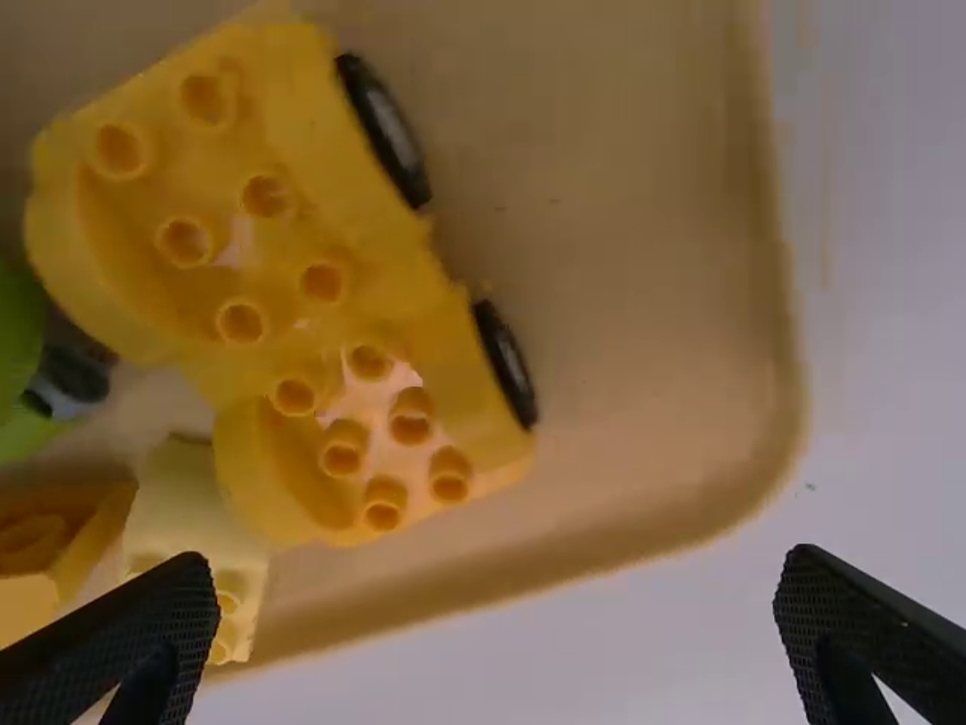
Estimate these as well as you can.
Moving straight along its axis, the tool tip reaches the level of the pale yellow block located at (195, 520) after 3.5 centimetres.
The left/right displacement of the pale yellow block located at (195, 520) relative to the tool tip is 6.9 centimetres to the left.
